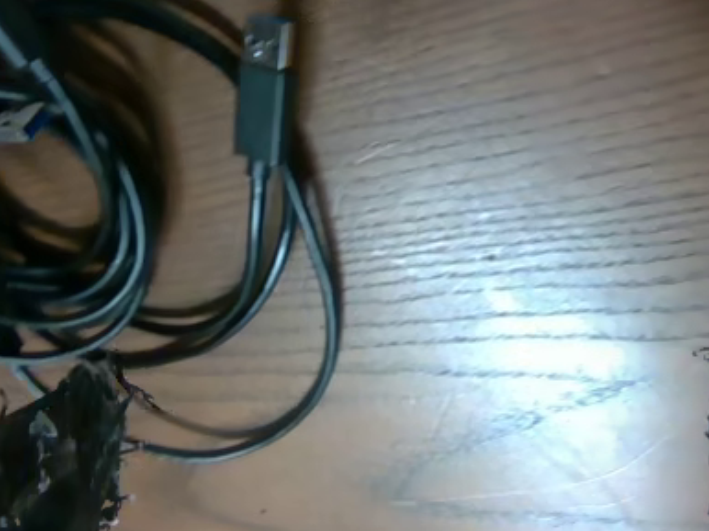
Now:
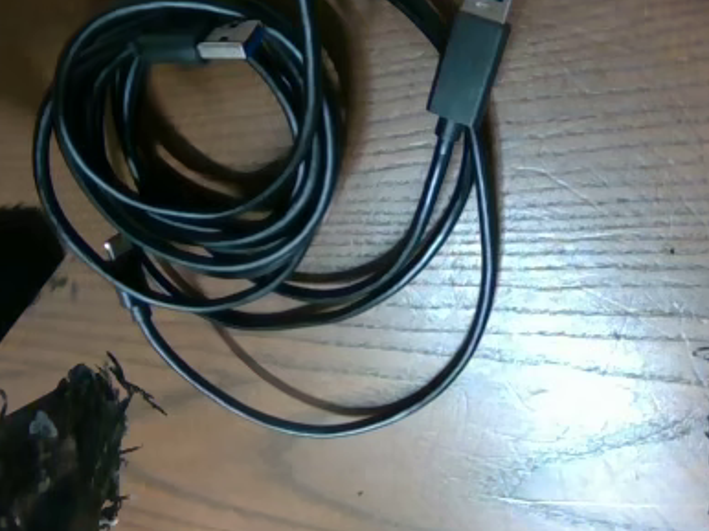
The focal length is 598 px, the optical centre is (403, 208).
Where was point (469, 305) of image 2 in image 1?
[324, 325]
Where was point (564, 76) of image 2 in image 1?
[366, 106]
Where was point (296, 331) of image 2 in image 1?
[173, 365]
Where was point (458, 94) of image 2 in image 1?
[258, 138]
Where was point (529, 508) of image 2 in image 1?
[417, 507]
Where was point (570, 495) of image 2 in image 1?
[449, 490]
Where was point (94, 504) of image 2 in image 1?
on the gripper
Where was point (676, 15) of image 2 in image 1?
[453, 42]
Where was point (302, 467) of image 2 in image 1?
[207, 493]
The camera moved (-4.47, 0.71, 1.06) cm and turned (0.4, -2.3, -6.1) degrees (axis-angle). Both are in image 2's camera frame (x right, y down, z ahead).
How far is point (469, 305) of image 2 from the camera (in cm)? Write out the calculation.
In image 1: (324, 325)
Lens distortion: small
Without the rotation = (324, 325) rotated by (-0.4, 2.3, 6.1) degrees = (336, 321)
Disparity in x = 336 - 469 = -133 px
Pixels from centre = 336 - 403 = -67 px
Depth = (focal length * move right - pixels from centre * move ahead) / disparity = (598 * (-4.47) - (-67) * 1.06) / (-133) = (-2673.06 - (-71.02)) / (-133) = -2602.04 / (-133) = 19.6 cm
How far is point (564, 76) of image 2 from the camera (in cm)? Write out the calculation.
In image 1: (366, 106)
Lens distortion: small
Without the rotation = (366, 106) rotated by (-0.4, 2.3, 6.1) degrees = (401, 108)
Disparity in x = 401 - 564 = -163 px
Pixels from centre = 401 - 403 = -2 px
Depth = (focal length * move right - pixels from centre * move ahead) / disparity = (598 * (-4.47) - (-2) * 1.06) / (-163) = (-2673.06 - (-2.12)) / (-163) = -2670.94 / (-163) = 16.4 cm
